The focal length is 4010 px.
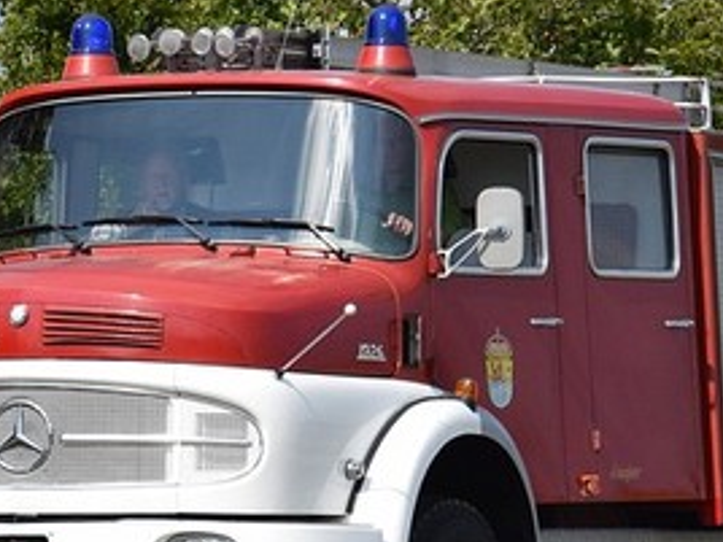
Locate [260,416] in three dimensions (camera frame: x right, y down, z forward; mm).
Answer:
(-370, 533, 14668)

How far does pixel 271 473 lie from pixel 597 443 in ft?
7.99

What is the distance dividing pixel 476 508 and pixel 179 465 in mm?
1505

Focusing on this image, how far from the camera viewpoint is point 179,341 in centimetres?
1472

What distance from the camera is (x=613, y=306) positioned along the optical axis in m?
16.8

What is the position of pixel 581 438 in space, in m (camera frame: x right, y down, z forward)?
(0.91, 0.69, 16.60)

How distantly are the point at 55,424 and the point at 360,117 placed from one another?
1995mm

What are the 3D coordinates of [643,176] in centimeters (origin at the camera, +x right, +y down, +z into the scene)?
(121, -41, 1721)

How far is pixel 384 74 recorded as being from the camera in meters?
16.3

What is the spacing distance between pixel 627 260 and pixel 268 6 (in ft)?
59.3

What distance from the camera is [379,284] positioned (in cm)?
1552

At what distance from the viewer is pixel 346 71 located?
16170 mm

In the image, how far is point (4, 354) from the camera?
48.9 feet

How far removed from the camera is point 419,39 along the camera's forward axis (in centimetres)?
3434

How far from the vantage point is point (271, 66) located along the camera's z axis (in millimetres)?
16601

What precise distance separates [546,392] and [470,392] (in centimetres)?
70

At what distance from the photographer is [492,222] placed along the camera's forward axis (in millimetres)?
16017

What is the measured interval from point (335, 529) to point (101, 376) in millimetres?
1041
